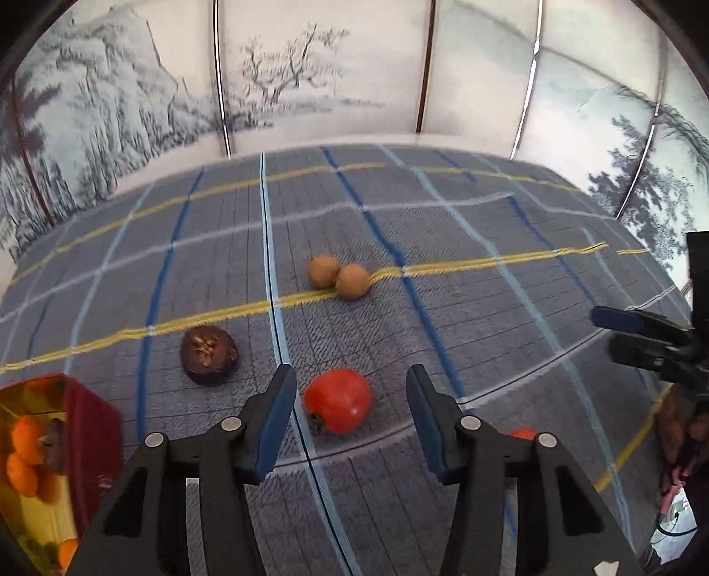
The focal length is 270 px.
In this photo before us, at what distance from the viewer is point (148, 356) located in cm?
15.2

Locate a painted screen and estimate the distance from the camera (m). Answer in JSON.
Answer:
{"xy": [310, 89], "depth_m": 0.470}

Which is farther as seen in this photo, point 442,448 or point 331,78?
point 331,78

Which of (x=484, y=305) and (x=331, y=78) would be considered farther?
(x=331, y=78)

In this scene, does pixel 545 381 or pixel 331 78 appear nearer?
pixel 545 381

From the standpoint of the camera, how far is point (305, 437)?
5.17 inches

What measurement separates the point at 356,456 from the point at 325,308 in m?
0.101

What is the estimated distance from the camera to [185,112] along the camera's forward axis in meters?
0.386

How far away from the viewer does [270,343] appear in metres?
0.169

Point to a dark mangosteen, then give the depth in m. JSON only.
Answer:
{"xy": [209, 355], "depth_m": 0.138}

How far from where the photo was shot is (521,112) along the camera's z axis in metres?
0.680

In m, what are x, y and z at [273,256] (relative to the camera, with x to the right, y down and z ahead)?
(-0.067, -0.038, 0.223)

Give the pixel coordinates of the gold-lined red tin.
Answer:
(89, 421)

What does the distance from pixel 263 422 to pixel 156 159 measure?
0.629m

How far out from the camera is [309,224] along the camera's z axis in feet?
0.836

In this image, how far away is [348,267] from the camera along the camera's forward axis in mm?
188

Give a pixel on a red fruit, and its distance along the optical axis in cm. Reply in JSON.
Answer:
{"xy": [339, 401], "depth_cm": 12.0}

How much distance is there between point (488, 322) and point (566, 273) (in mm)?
155

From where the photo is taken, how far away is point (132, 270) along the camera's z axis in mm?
208

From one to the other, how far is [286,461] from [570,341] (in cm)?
23.0

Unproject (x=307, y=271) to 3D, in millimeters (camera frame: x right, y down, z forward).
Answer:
(-33, -21, 195)
